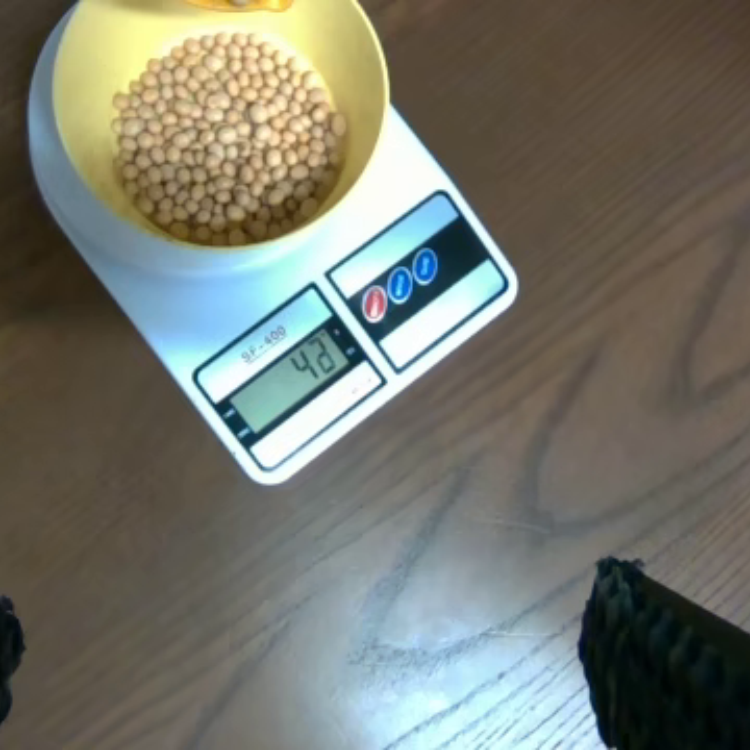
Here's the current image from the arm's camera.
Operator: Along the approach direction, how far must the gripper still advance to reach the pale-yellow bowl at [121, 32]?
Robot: 22.0 centimetres.
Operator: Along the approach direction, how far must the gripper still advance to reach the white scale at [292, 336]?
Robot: 20.2 centimetres.
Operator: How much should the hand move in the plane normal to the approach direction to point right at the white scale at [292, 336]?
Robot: Left: 0.4 centimetres and down: 4.2 centimetres.
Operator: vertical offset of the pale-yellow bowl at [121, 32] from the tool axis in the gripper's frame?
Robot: Up: 7.7 centimetres.
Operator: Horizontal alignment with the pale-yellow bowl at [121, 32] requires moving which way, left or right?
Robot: Left.
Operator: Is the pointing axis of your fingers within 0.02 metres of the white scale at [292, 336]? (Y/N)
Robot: N.
